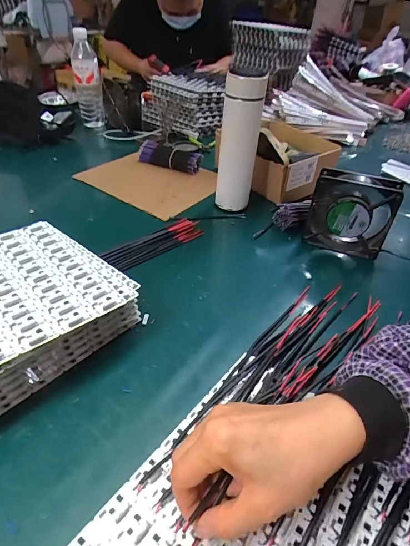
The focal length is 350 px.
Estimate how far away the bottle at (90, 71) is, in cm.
91.4
